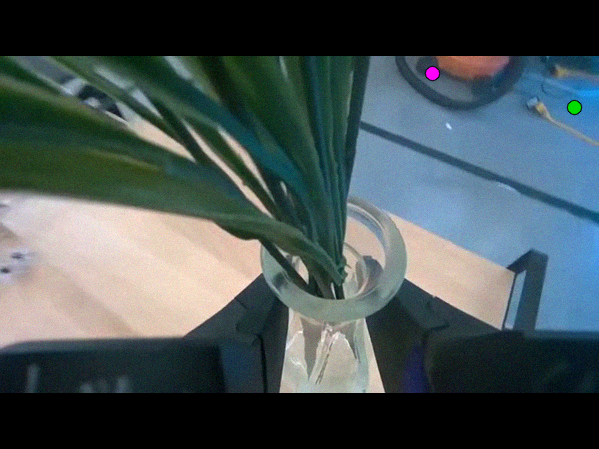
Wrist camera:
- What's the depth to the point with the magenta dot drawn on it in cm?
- Roughly 174 centimeters from the viewpoint.
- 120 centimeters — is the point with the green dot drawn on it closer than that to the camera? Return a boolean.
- false
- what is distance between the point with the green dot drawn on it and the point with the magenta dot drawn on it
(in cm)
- Just about 78 centimeters.
